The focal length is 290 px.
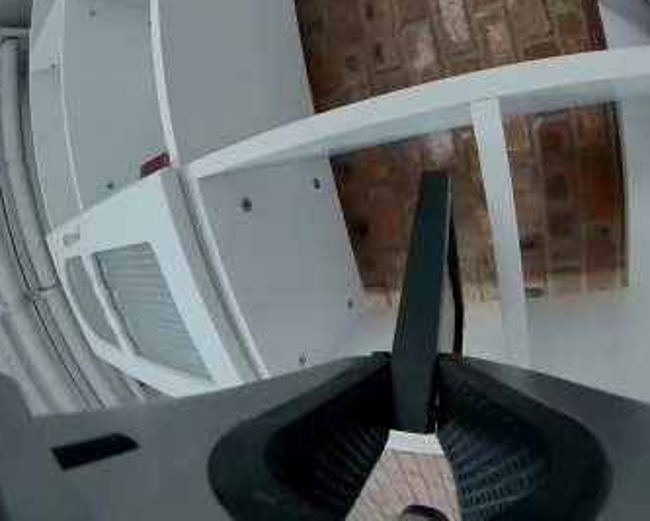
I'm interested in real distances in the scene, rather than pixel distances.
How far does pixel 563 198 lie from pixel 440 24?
333 millimetres

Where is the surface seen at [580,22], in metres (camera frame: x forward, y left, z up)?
(0.220, -0.336, 0.328)

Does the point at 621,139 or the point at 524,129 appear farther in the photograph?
the point at 524,129

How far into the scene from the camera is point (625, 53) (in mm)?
69

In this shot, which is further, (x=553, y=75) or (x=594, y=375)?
(x=594, y=375)

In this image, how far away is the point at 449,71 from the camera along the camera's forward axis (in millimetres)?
350

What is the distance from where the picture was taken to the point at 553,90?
0.358 feet

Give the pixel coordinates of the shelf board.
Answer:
(565, 90)

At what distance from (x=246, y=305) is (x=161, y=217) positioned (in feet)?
0.371

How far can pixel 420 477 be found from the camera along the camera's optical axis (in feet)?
2.600

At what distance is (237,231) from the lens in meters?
0.291

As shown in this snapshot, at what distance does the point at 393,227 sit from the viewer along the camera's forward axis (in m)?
0.503

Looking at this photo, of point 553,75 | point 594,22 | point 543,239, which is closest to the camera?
point 553,75

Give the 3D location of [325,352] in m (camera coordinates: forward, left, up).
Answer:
(0.390, 0.003, -0.119)

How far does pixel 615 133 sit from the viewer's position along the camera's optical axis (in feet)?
0.844

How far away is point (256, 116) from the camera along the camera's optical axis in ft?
1.082

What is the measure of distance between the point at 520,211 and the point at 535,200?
3.1 centimetres

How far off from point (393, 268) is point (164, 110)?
0.426 m
